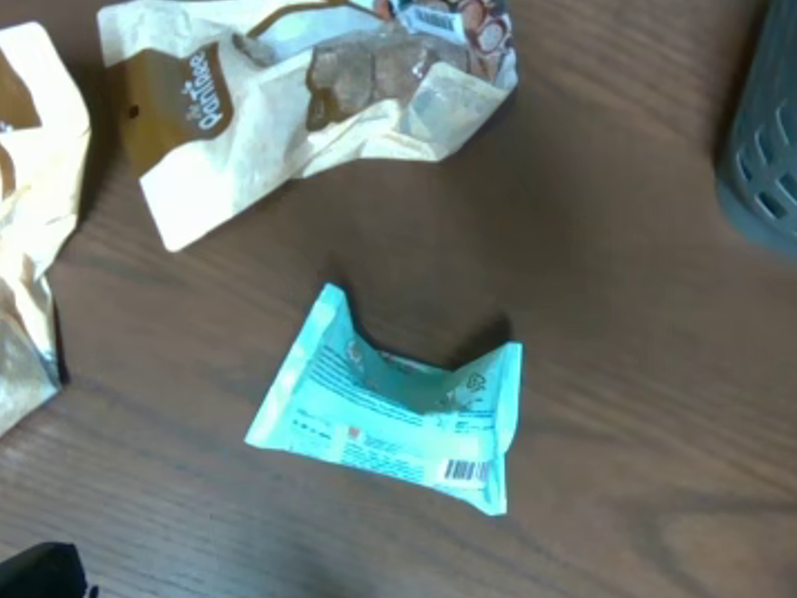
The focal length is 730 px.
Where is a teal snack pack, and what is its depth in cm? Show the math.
Position in the image: (389, 396)
Endpoints: (282, 362), (513, 430)
Apparent size = √((513 − 282)² + (430 − 362)²) = 241 px
True size ≈ 11.6 cm
Distance = focal length × true size ÷ apparent size = 730 × 11.6 ÷ 241 = 35.1 cm
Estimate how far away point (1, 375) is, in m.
0.32
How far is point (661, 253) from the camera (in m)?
0.41
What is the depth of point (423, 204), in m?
0.40
